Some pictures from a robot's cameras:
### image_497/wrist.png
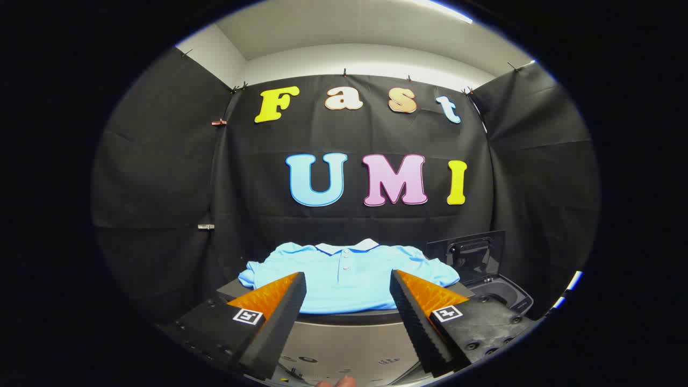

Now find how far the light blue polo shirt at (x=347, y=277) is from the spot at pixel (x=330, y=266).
6.4 cm.
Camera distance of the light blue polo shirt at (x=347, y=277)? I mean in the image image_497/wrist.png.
27.3 cm.
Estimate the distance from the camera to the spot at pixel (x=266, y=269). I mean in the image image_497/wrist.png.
27.5 cm.
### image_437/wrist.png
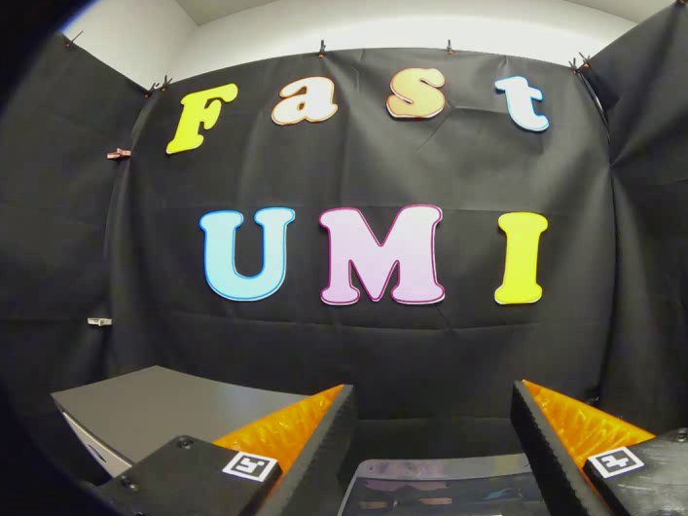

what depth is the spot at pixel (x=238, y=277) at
83.2 cm.
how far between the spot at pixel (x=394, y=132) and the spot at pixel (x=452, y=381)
77.3 cm.
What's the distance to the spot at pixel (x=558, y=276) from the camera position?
69.1 cm.
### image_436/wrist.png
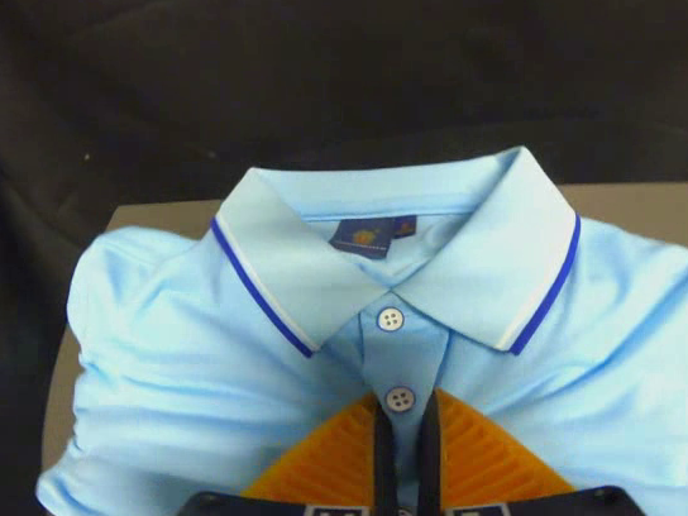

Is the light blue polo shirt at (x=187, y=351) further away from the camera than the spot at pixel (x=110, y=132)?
No.
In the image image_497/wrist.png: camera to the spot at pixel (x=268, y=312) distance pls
7.3 cm.
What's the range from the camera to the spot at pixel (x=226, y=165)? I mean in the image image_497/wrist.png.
87.8 cm.
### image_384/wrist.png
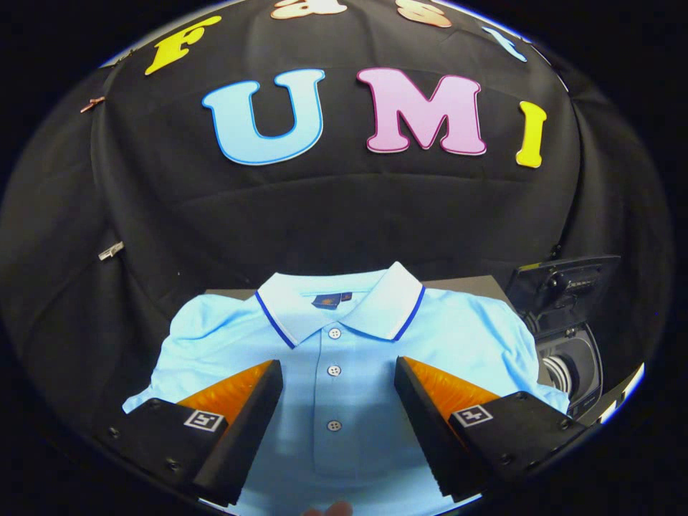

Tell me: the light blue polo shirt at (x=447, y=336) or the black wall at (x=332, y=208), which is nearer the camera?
The light blue polo shirt.
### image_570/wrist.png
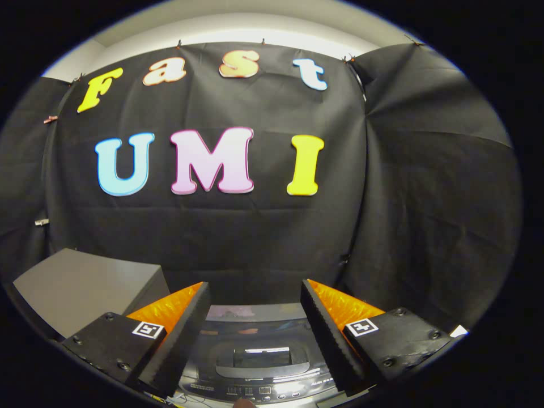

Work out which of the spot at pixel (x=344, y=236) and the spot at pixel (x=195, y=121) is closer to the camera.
The spot at pixel (x=195, y=121).
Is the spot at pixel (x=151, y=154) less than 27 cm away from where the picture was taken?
No.
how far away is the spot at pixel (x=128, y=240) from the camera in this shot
57.3 cm.
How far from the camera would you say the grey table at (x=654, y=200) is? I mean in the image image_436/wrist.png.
19.4 cm.
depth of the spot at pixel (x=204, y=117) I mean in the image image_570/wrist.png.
57.3 cm.
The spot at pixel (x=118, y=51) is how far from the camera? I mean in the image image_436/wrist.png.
51.7 cm.
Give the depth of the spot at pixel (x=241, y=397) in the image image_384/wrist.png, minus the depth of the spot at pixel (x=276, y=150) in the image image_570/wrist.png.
-57.0 cm.
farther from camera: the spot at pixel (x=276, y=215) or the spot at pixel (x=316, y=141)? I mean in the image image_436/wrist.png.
The spot at pixel (x=316, y=141).
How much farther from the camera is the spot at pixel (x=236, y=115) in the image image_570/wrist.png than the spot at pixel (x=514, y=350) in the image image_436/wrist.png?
45.7 cm.
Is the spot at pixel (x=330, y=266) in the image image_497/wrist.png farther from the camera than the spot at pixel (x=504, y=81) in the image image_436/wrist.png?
No.
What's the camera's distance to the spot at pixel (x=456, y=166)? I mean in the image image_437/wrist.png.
75.2 cm.
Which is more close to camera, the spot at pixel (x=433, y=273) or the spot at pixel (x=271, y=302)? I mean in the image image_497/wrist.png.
The spot at pixel (x=271, y=302).
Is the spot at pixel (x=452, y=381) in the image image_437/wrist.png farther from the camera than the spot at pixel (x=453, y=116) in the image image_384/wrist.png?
Yes.
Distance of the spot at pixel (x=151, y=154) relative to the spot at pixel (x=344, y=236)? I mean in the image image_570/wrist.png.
89.6 cm.
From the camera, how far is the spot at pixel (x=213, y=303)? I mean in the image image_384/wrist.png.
22.5 cm.
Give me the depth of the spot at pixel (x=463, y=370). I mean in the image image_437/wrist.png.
72.3 cm.
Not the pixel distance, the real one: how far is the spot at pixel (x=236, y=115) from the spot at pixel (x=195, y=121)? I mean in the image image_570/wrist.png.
15.0 cm.
